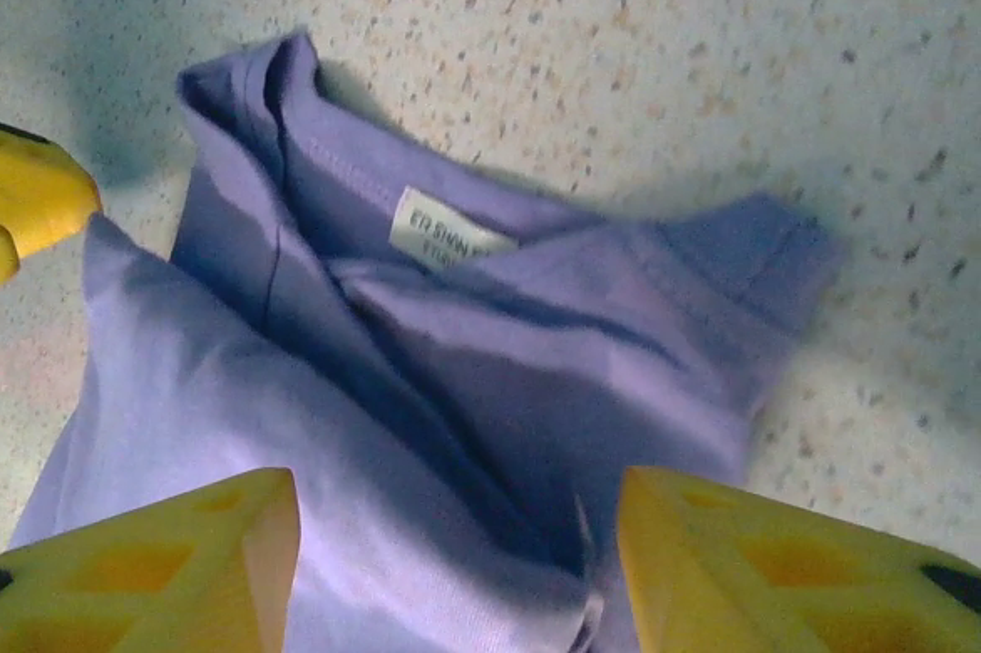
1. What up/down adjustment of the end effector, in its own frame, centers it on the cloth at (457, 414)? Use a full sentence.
The up/down offset of the cloth at (457, 414) from the tool axis, in the tool frame, is 0.9 inches down.
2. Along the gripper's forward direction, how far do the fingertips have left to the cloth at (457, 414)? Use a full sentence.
In the pointing direction, the distance still to close between the jaws and the cloth at (457, 414) is 1.9 inches.
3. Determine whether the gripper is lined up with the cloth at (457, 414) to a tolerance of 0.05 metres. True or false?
true
